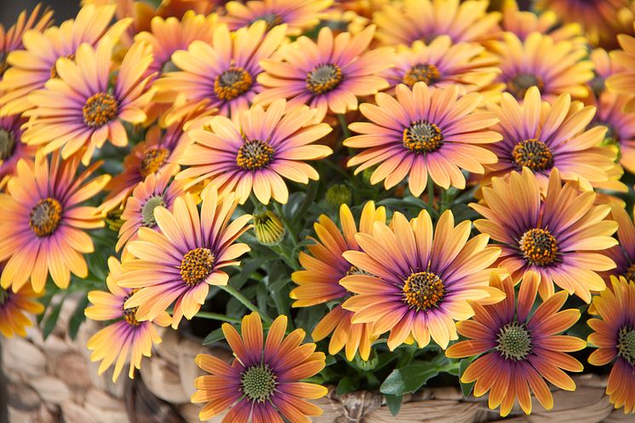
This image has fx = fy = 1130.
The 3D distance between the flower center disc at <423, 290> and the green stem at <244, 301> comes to 6.8 cm.
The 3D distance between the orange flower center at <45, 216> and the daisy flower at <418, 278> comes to 16.2 cm.
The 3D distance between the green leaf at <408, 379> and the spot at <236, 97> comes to 14.9 cm.
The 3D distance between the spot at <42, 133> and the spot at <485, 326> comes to 20.1 cm.
